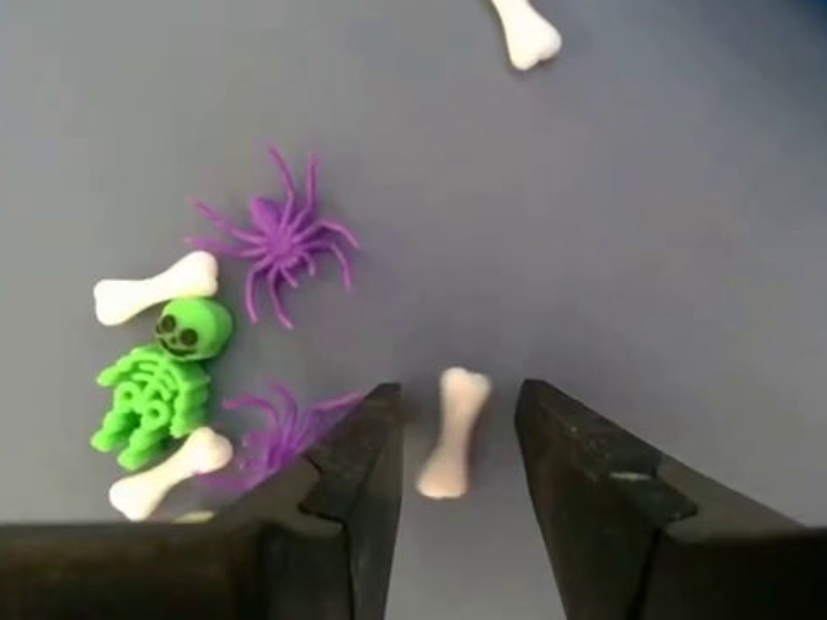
Q: In which direction and by how much should the end effector translate sideways to align with the small white bone seen at (126, 298)? Give it in millimetres.
A: 69 mm left
Q: Is the purple spider seen at (290, 235) right of the gripper or left of it?
A: Left
Q: what's the forward distance to the purple spider seen at (290, 235) from the fingertips along the approach axis
Give it in millimetres.
A: 10 mm
Q: By how much should the gripper move forward to bring its tips level with the small white bone seen at (126, 298)? Give it in millimetres.
A: 8 mm
